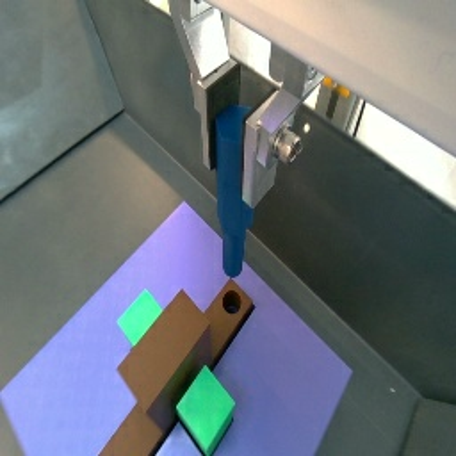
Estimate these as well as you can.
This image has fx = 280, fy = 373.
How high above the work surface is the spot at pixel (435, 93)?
~29.0 cm

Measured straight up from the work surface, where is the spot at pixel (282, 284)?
~0.0 cm

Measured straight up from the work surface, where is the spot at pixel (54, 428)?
~5.4 cm

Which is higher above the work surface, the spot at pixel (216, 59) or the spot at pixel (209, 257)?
the spot at pixel (216, 59)

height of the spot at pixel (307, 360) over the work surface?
~5.4 cm

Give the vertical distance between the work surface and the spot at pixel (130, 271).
~5.4 cm

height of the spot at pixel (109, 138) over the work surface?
~0.0 cm

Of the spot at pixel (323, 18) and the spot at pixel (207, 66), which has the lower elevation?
the spot at pixel (207, 66)

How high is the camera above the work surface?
~32.3 cm

